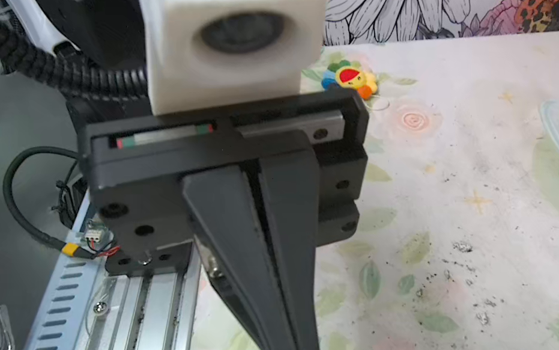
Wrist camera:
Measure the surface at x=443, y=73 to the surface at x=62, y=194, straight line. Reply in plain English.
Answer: I'd say 482 millimetres.
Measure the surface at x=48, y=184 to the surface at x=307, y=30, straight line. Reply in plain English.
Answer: I'd say 477 millimetres.
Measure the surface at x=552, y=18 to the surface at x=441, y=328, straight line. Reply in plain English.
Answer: I'd say 589 millimetres.
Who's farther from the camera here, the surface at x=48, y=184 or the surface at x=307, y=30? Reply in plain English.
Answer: The surface at x=48, y=184.
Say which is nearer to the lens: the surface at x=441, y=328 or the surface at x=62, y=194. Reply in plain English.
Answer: The nearer one is the surface at x=441, y=328.
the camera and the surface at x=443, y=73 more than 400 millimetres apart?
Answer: Yes.
